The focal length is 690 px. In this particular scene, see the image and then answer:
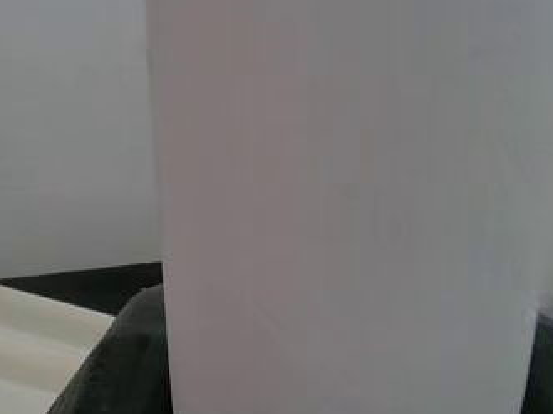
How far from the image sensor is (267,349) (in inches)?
2.15

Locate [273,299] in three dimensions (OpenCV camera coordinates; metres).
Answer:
(0.000, 0.007, 0.054)

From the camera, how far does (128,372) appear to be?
0.203 ft

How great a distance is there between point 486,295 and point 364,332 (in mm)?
11

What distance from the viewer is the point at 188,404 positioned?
6.0 centimetres

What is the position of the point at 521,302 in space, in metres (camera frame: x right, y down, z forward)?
(0.021, 0.008, 0.059)

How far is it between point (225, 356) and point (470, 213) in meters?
0.023

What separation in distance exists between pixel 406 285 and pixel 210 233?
0.053ft

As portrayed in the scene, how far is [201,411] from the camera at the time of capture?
0.192 ft

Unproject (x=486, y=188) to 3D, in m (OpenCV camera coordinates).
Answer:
(0.017, -0.001, 0.055)

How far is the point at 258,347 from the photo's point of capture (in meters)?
0.055

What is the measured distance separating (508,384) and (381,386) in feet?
0.043

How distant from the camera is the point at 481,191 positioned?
55 millimetres

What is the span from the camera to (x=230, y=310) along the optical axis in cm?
5.6

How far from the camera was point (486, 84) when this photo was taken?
0.181 ft

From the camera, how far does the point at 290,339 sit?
0.178 feet
